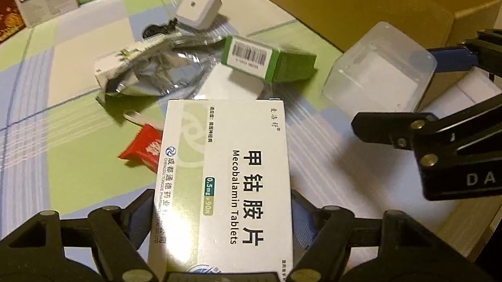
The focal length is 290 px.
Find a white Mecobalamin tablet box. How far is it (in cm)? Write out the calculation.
Location: (228, 173)
Edges: (155, 187), (289, 190)
Span in the image = sqrt((289 - 155)**2 + (190 - 187)**2) = 134 px
Physical span ~ 6.7 cm
Distance from the camera = focal length * physical span / span in the image = 290 * 6.7 / 134 = 14.5 cm
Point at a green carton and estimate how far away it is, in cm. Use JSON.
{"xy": [266, 61], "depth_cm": 23.7}
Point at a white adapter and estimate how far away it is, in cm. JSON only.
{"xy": [195, 7], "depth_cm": 39.6}
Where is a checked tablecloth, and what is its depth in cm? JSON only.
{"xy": [35, 96], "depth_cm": 35.5}
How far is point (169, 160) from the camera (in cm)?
14.7
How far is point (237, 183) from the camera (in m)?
0.139
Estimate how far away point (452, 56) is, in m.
0.152
